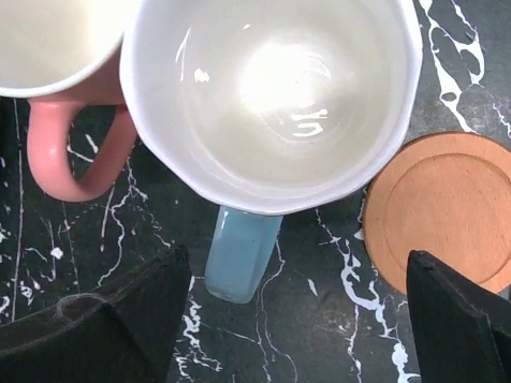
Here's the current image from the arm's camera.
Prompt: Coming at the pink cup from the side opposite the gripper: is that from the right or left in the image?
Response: left

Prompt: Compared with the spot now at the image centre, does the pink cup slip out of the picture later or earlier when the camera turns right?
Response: earlier

